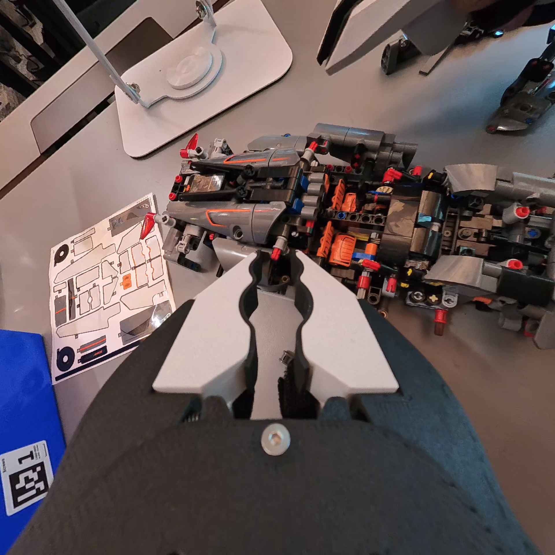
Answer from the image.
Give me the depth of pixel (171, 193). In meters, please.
0.189 meters.
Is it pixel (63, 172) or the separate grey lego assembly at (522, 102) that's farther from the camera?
Pixel (63, 172).
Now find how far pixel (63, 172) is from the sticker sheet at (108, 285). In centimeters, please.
20.2 centimeters.
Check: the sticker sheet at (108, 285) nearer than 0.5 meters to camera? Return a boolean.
True
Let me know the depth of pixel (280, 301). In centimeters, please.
19.1 centimeters.
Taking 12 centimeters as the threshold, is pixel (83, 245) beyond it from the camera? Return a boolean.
True
